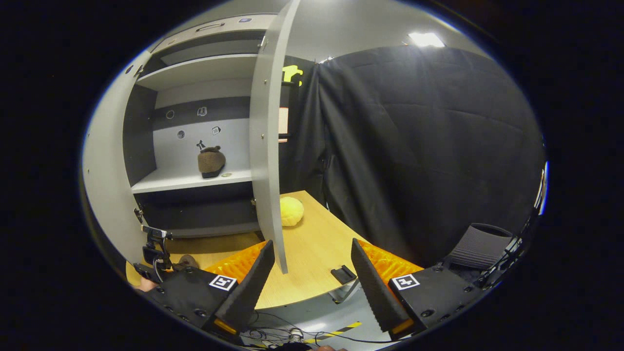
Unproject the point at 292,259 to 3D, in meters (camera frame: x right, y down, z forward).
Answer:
(-0.076, 0.349, 0.520)

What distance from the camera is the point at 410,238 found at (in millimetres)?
717

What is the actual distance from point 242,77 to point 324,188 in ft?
3.49

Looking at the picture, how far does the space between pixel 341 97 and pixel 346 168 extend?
620 millimetres

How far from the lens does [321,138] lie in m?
1.25

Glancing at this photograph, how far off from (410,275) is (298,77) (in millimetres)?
1530

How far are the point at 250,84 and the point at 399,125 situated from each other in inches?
31.60

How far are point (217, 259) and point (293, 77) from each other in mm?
1520

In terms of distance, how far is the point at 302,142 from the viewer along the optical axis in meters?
1.26

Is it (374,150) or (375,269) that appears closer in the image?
(375,269)

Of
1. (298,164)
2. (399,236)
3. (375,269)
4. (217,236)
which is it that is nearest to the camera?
(375,269)

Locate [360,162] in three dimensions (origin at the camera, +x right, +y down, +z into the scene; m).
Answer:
(0.314, -0.126, 0.978)

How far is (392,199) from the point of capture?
81.6 centimetres

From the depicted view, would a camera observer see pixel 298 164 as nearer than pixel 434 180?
No

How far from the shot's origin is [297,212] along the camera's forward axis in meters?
0.71

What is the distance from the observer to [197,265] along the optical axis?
36.9cm

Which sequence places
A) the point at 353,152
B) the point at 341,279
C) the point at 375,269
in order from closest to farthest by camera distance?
the point at 375,269 < the point at 341,279 < the point at 353,152

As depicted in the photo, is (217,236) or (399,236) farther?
(399,236)

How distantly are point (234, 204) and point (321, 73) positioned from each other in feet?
4.70

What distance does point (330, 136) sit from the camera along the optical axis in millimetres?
1208

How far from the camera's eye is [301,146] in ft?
4.16

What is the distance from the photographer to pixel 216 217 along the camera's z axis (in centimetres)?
53.0

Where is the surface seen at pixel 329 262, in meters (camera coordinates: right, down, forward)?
(0.064, 0.358, 0.511)
